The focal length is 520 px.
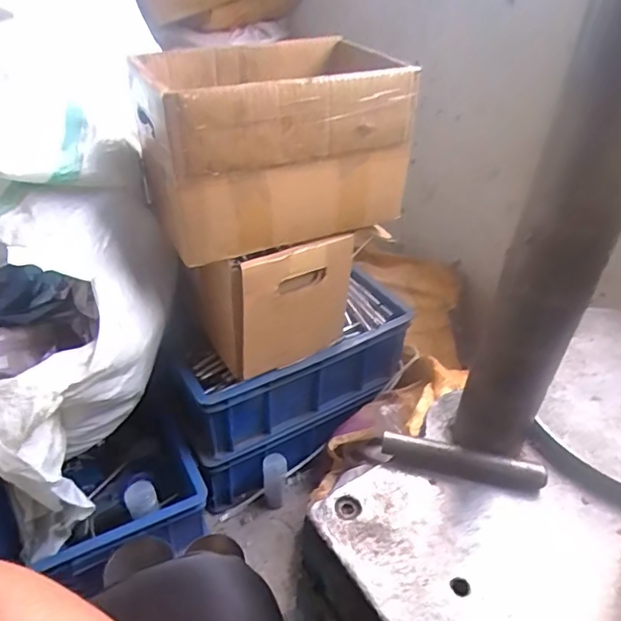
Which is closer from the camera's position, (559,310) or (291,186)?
(559,310)

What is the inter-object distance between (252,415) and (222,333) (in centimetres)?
13.3

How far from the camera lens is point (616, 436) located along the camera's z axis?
0.472 m

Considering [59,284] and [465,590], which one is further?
[59,284]

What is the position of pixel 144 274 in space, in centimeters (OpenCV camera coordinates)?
(-21.3, -4.7, 66.7)

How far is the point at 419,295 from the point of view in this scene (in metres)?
1.047

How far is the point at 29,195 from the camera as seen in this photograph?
569 mm

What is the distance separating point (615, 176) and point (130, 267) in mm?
531

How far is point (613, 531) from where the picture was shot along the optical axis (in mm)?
425

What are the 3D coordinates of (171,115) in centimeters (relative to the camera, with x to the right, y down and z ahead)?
(-14.3, -20.0, 53.5)

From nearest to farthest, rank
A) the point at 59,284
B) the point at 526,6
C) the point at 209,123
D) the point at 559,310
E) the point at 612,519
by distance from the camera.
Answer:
the point at 559,310 < the point at 612,519 < the point at 209,123 < the point at 59,284 < the point at 526,6

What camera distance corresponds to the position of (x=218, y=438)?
78.4cm

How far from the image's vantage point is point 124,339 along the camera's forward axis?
1.952 feet

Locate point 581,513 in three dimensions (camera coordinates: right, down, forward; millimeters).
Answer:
(227, 170, 436)

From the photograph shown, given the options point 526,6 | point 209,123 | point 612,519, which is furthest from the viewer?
point 526,6

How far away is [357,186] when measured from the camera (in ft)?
2.123

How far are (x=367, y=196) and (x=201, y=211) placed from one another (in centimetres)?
22.1

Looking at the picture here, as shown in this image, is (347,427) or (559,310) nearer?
(559,310)

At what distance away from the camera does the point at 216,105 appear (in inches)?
20.19

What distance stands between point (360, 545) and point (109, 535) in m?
0.446

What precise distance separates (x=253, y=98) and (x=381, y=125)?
16.6 cm

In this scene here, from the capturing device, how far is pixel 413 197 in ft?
4.105

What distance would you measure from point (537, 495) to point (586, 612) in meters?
0.091
